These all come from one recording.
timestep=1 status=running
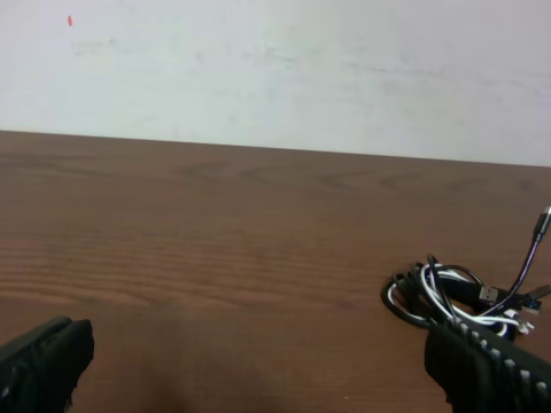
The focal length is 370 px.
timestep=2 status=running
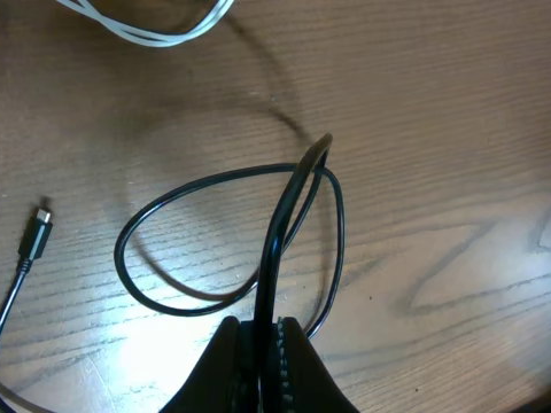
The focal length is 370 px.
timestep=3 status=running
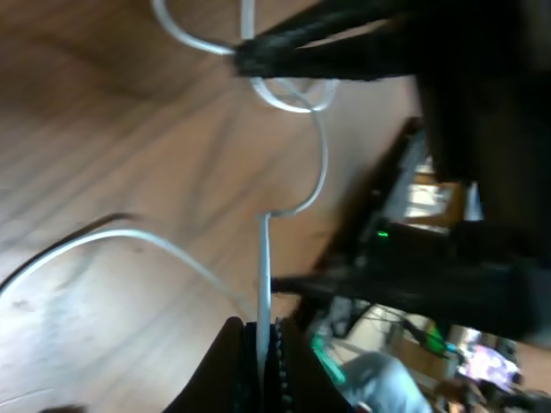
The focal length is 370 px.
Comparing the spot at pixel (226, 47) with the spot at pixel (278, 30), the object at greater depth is the spot at pixel (226, 47).
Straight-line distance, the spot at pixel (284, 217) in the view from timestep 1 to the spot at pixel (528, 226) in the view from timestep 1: 33 cm.
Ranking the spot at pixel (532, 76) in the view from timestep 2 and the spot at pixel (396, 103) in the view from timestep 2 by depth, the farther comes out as the spot at pixel (532, 76) in the view from timestep 2.
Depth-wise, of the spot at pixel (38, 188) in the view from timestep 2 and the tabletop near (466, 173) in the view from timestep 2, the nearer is the spot at pixel (38, 188) in the view from timestep 2.
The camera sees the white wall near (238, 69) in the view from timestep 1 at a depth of 54 cm.
